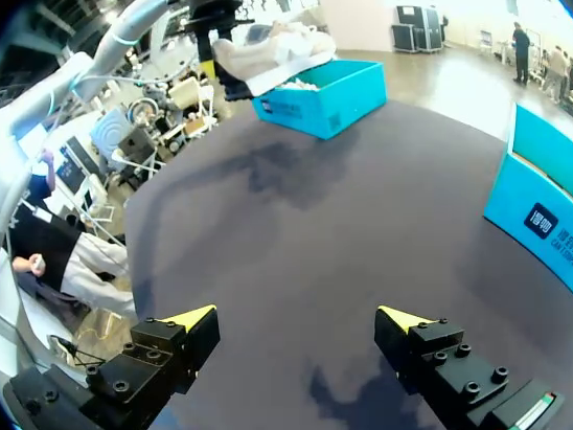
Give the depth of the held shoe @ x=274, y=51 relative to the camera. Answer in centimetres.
About 28.2 centimetres from the camera.

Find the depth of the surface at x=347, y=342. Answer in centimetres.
Somewhere near 24.8 centimetres.

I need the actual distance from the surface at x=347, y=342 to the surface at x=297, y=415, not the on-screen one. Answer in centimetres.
Just about 12.7 centimetres.

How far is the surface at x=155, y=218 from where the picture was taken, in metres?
Close to 0.604 metres.

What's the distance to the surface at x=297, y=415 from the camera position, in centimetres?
I'd say 19.8 centimetres.

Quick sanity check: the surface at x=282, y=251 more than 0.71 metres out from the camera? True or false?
False.

